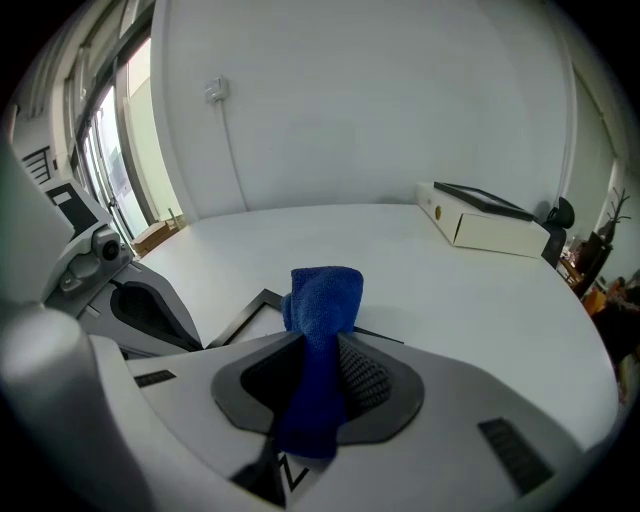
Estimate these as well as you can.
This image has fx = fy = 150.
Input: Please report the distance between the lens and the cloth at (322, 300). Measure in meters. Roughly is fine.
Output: Approx. 0.11 meters
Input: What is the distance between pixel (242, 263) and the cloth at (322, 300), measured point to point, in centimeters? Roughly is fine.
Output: Approx. 19 centimeters
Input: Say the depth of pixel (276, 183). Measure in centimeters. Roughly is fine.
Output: Approx. 51 centimeters
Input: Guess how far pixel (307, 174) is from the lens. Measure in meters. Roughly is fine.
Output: Approx. 0.48 meters
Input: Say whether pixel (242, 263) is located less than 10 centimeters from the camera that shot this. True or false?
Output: False
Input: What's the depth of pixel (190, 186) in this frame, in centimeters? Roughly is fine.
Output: Approx. 53 centimeters
